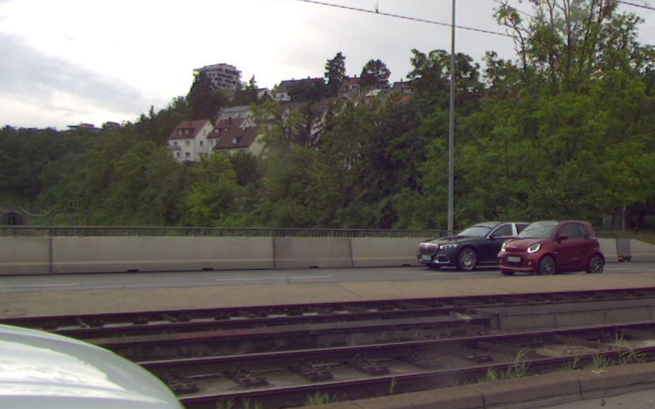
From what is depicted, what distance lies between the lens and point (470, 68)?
50.8 meters

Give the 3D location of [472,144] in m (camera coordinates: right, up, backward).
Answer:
(8.04, 3.17, -39.42)

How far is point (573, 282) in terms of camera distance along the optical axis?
15808 mm

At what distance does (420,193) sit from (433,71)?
14.6 m

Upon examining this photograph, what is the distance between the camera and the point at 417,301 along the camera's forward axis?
39.1 ft

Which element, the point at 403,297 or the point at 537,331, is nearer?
the point at 537,331

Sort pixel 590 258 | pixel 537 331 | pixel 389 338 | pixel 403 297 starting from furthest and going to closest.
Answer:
pixel 590 258 > pixel 403 297 > pixel 537 331 > pixel 389 338

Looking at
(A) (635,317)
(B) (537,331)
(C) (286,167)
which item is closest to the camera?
(B) (537,331)

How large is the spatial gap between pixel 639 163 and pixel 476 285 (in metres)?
22.9

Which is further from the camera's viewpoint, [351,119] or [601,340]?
[351,119]

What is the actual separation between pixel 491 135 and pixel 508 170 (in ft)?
18.7

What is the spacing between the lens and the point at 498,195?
33.5 m

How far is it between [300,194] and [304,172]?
1011 cm

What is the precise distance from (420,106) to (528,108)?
15248 millimetres

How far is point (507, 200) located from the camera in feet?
104

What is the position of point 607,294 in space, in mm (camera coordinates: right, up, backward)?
(5105, -1576, -12877)

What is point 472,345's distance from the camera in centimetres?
860

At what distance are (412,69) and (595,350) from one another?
148 feet

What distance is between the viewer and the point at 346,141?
46766 mm

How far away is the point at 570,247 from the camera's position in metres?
19.3

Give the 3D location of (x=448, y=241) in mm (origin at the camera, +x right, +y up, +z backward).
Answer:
(3722, -1066, -21977)

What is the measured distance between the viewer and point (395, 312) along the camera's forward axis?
10848mm
